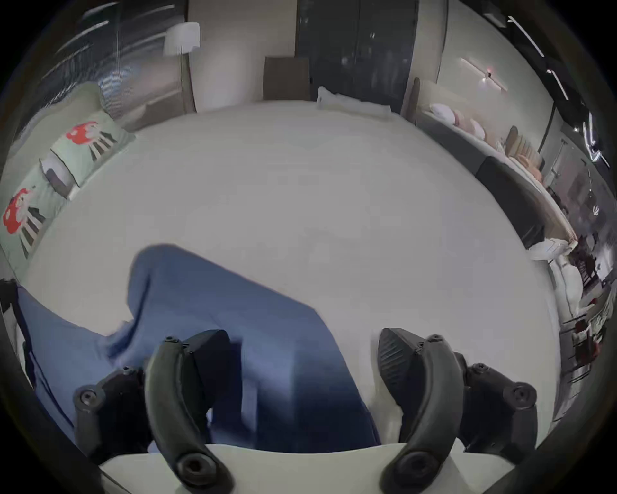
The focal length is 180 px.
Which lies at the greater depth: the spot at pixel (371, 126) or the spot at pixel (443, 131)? spot at pixel (443, 131)
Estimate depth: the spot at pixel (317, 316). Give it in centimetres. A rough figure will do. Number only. 15
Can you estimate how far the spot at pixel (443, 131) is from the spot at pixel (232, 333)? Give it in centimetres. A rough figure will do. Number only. 225
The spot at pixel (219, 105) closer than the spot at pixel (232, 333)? nope
